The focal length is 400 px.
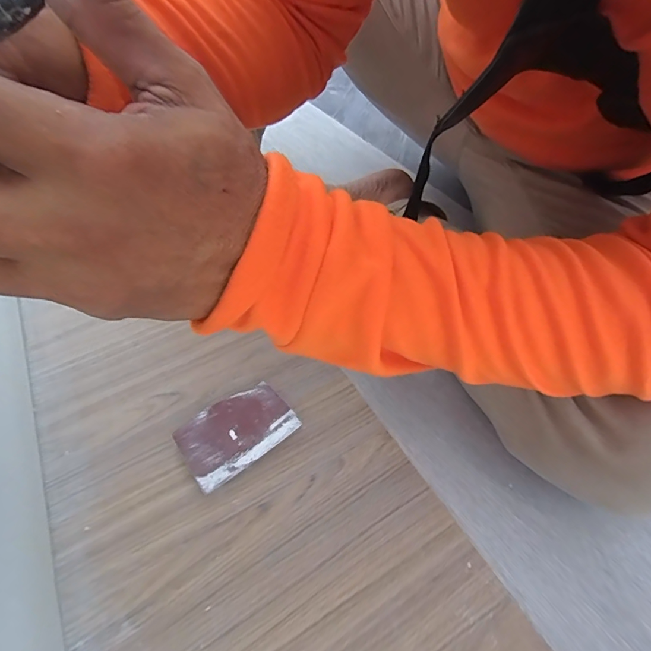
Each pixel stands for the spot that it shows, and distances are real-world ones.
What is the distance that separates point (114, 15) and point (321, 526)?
34.0cm

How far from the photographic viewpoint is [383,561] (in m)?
0.311

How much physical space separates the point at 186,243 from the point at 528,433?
0.267 metres

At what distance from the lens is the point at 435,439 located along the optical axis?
36.9 centimetres

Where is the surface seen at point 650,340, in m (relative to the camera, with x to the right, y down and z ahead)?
(0.149, 0.007, 0.184)

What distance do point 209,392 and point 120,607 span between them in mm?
184

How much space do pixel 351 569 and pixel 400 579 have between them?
37 mm

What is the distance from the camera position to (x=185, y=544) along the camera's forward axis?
32.3 centimetres

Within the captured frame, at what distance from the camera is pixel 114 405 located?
40.5cm

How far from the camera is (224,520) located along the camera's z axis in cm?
33.2

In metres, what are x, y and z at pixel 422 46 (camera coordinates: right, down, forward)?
(0.106, -0.304, 0.436)

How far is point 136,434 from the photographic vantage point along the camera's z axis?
38.3cm

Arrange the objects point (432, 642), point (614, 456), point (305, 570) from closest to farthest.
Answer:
point (614, 456) → point (432, 642) → point (305, 570)

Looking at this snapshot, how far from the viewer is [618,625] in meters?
0.279

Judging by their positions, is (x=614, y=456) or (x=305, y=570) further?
(x=305, y=570)

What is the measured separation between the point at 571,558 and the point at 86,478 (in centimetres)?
40.7

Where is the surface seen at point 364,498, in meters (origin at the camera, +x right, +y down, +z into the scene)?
(0.034, 0.148, 0.342)

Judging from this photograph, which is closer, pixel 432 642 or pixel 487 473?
pixel 432 642

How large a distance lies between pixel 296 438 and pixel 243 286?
0.792 feet

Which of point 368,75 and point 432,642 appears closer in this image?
point 432,642

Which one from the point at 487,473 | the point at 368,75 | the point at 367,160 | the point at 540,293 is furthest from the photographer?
the point at 367,160

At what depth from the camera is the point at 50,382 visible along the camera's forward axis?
424mm

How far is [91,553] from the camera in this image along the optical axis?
317 millimetres
